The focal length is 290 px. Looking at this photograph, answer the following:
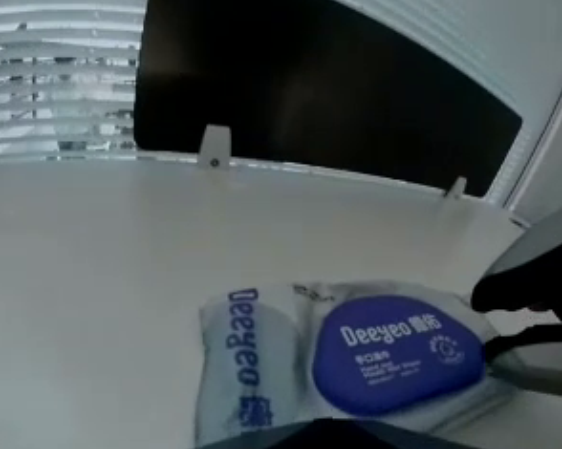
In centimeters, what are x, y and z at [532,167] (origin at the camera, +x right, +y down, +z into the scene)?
(69.3, -19.8, 64.0)

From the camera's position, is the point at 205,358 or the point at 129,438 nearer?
the point at 129,438

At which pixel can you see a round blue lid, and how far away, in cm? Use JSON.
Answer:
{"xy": [396, 358], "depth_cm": 13.1}

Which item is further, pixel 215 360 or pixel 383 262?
pixel 383 262

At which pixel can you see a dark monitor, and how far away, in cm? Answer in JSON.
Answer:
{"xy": [314, 64], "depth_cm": 37.6}

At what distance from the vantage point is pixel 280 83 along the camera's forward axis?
0.376 meters

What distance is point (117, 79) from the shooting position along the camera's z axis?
1.138 ft

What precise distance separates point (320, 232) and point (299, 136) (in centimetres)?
18.3

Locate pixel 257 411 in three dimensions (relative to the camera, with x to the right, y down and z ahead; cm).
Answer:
(-1.3, 8.0, 10.8)

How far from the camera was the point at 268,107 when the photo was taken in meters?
0.388

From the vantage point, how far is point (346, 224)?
12.83 inches

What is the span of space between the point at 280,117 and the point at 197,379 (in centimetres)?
35.0

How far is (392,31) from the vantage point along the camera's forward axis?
1.261 feet

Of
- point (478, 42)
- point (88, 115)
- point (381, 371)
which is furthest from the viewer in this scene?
point (478, 42)

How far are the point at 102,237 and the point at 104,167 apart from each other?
0.583 feet

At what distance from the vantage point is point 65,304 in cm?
16.2

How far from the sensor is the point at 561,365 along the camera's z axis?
60mm

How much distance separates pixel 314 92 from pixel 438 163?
306mm

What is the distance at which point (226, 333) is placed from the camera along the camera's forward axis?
0.474 feet
